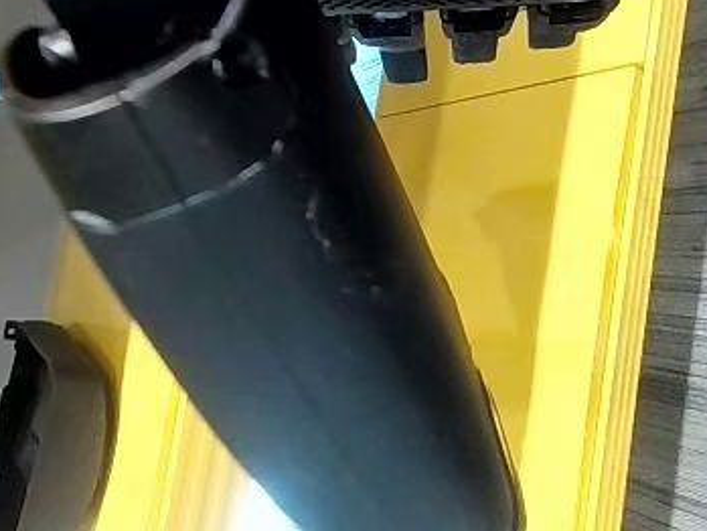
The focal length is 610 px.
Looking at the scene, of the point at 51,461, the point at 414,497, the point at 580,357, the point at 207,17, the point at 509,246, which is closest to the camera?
the point at 207,17

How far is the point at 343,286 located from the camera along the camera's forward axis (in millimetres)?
62

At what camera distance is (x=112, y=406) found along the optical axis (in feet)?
1.429

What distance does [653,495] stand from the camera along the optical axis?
671mm

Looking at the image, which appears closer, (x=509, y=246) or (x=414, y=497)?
(x=414, y=497)

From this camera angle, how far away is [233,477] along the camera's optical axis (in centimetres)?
36.4

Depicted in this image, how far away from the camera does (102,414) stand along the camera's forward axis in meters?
0.425

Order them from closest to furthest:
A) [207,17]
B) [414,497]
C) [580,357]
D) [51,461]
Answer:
1. [207,17]
2. [414,497]
3. [51,461]
4. [580,357]

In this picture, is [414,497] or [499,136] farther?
[499,136]

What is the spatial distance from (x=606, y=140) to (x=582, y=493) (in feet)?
1.010

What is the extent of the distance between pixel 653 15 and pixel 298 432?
587mm

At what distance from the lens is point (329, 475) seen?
7.3 cm

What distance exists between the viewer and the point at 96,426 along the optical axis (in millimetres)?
419

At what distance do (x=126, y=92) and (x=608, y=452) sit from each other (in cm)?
54.6

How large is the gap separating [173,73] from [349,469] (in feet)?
0.154

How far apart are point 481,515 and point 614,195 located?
0.496 meters

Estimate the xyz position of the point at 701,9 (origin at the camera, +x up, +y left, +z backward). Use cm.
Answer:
(31.0, -42.1, -68.6)

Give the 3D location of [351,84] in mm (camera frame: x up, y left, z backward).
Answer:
(18, 0, -60)

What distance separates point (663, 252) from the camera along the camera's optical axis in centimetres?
69.1

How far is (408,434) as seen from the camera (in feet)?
0.233

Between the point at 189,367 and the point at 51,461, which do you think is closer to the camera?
the point at 189,367

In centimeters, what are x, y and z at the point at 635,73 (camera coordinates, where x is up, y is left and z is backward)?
(17.3, -25.4, -52.0)
